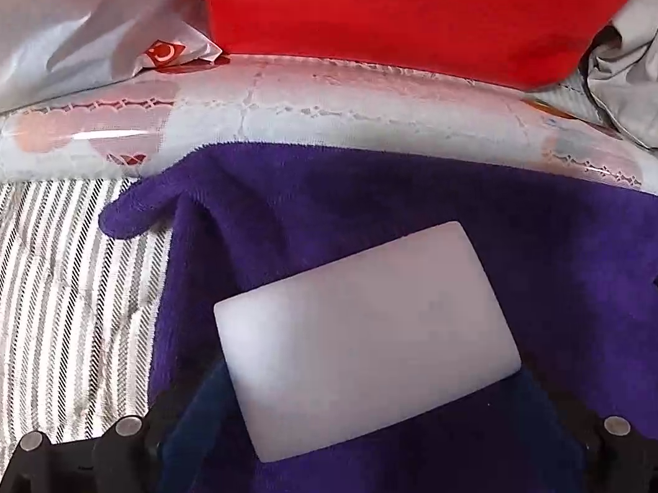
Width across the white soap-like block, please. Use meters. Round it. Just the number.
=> 0.05
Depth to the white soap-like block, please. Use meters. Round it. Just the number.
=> 0.10
